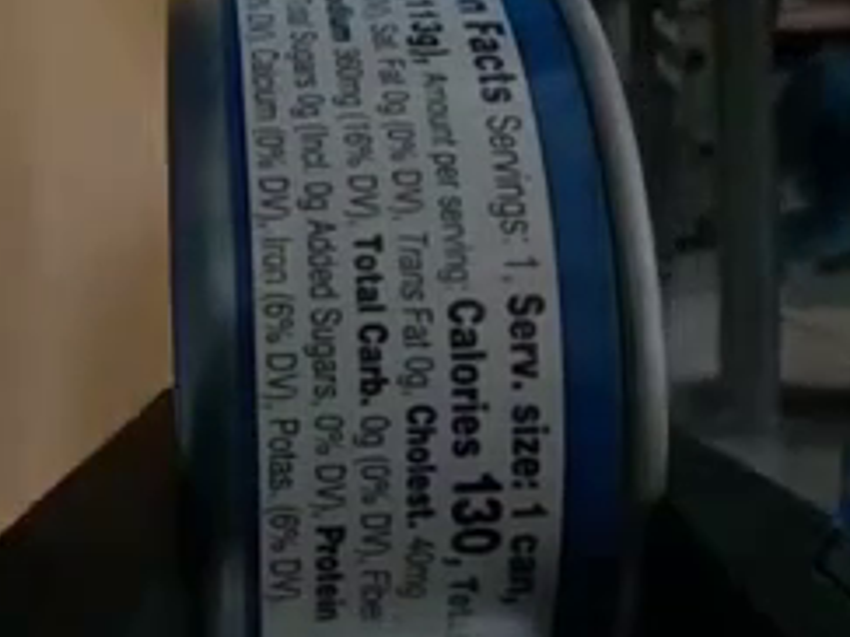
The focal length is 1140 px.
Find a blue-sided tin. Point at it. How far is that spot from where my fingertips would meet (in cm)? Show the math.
Where the fingertips would meet: at (370, 435), depth ≈ 10.9 cm
Blue-sided tin: at (418, 327), depth ≈ 8.0 cm
Forward = object depth − fingertip depth = 8.0 − 10.9 = -2.9 cm
Right of the fingertips ≈ 0.1 cm
Down from the fingertips ≈ -1.2 cm
Distance = √(forward² + right² + down²) = √((-2.9)² + 0.1² + (-1.2)²) = 3.1 cm
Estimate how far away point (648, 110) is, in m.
2.77
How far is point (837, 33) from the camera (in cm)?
253.7
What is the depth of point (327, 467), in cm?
8.0
